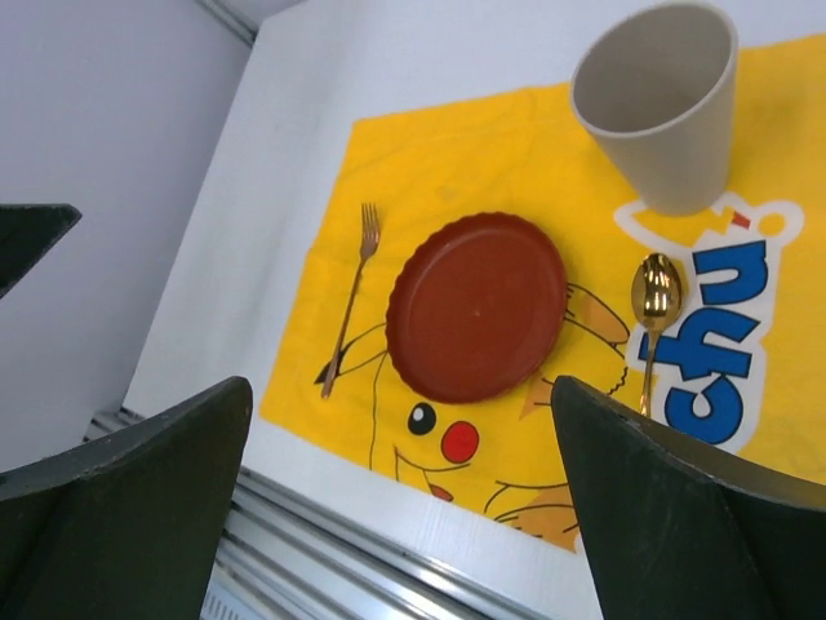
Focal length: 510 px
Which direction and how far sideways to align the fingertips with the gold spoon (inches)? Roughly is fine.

right by 7 inches

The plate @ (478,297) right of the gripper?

yes

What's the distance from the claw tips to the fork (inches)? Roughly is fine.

16 inches

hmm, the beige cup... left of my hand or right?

right

